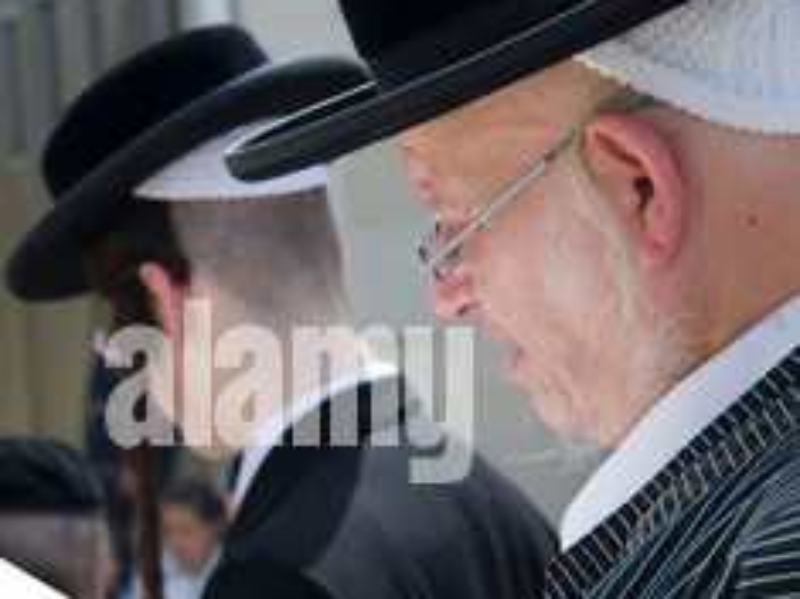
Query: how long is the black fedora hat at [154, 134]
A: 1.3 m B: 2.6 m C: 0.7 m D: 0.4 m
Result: D: 0.4 m
